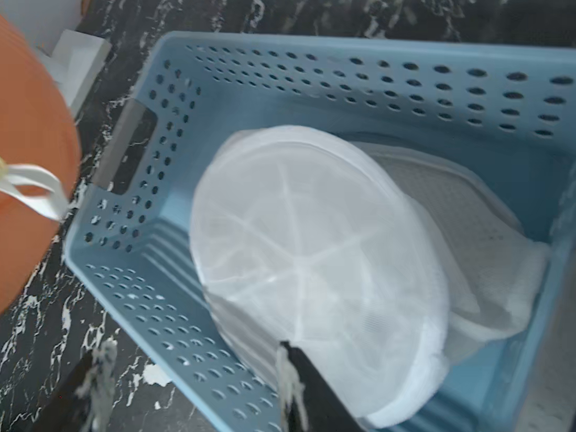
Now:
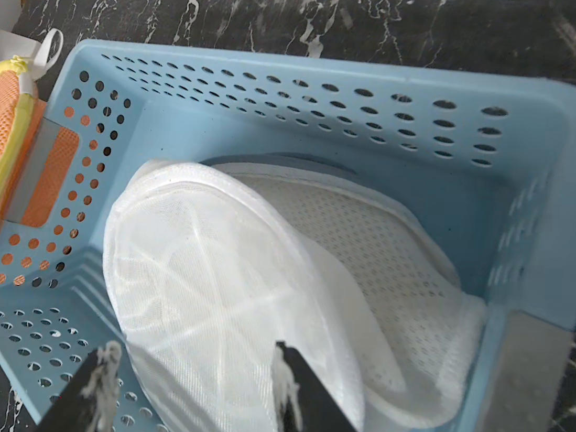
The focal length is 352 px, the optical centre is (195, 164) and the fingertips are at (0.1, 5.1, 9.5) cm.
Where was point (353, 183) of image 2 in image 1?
[424, 153]
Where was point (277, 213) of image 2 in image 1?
[374, 162]
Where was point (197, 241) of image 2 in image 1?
[285, 196]
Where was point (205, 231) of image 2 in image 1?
[294, 186]
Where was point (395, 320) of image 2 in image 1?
[467, 261]
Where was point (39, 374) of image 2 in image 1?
[134, 312]
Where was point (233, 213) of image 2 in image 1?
[327, 166]
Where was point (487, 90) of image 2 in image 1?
[557, 61]
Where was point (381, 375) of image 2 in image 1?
[458, 300]
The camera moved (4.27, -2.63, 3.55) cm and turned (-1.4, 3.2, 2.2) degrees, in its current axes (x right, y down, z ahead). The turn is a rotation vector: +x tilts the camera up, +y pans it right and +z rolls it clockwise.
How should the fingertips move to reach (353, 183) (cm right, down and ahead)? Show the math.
Match in image 1: (424, 153)
Lens distortion: small
Corrected for the turn = (424, 153) rotated by (1.4, -3.2, -2.2) degrees = (397, 137)
Disparity in y = 137 − 183 = -46 px
Pixels from centre = 137 − 164 = -27 px
Depth = (focal length × move down − pixels from centre × move ahead) ÷ disparity = (352 × (-2.63) − (-27) × 3.55) ÷ (-46) = (-925.76 − (-95.85)) ÷ (-46) = -829.91 ÷ (-46) = 18.0 cm
Right of the camera = (x − centre x) × depth ÷ focal length = (353 − 195) × 18.0 ÷ 352 = 8.1 cm
Down from the camera = (y − centre y) × depth ÷ focal length = (183 − 164) × 18.0 ÷ 352 = 1.0 cm
From the fingertips = (right, down, depth) − fingertips = (8.1, 1.0, 18.0) − (0.1, 5.1, 9.5) = (8.0, -4.1, 8.5) cm
Between the fingers? no
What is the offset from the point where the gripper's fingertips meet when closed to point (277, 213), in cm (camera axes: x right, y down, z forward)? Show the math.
Match in image 1: (374, 162)
Lens distortion: small
Corrected for the turn = (374, 162) rotated by (1.4, -3.2, -2.2) degrees = (350, 147)
Disparity in x = 350 − 277 = 73 px
Pixels from centre = 350 − 195 = 155 px
Depth = (focal length × move right − pixels from centre × move ahead) ÷ disparity = (352 × 4.27 − 155 × 3.55) ÷ 73 = (1503.04 − 550.25) ÷ 73 = 952.79 ÷ 73 = 13.1 cm
Right of the camera = (x − centre x) × depth ÷ focal length = (277 − 195) × 13.1 ÷ 352 = 3.1 cm
Down from the camera = (y − centre y) × depth ÷ focal length = (213 − 164) × 13.1 ÷ 352 = 1.8 cm
From the fingertips = (right, down, depth) − fingertips = (3.1, 1.8, 13.1) − (0.1, 5.1, 9.5) = (3.0, -3.3, 3.6) cm
Between the fingers? no
